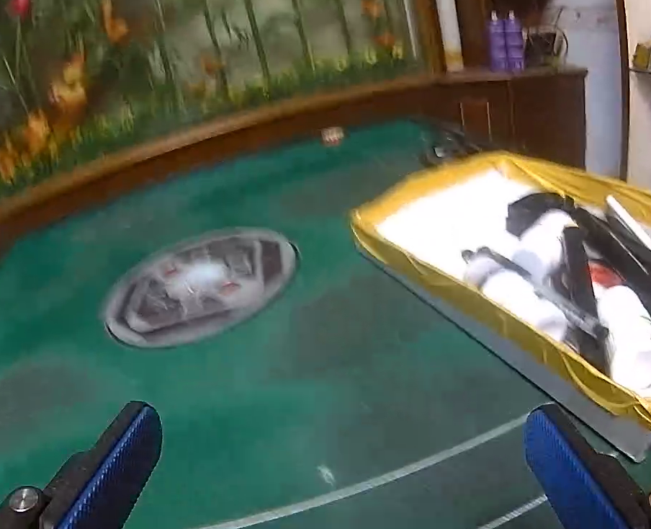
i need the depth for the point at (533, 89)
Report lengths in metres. 1.380 metres.
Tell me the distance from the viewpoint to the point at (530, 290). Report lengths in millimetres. 234 millimetres.
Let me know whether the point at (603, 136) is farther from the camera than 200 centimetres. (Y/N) N.
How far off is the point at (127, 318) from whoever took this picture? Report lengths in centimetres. 37.1 centimetres.
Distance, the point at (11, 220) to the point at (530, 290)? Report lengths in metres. 1.543 metres.
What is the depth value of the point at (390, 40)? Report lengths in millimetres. 1428 millimetres.
